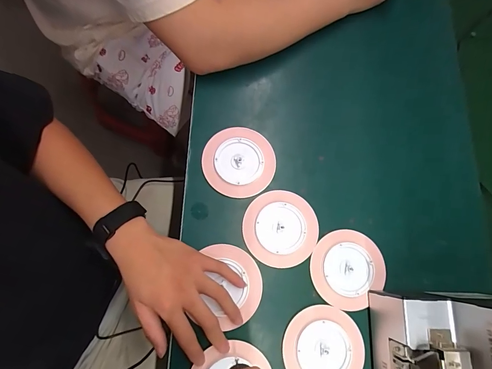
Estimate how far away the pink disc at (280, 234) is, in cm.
40.0
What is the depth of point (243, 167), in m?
0.411
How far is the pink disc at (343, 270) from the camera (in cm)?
39.3
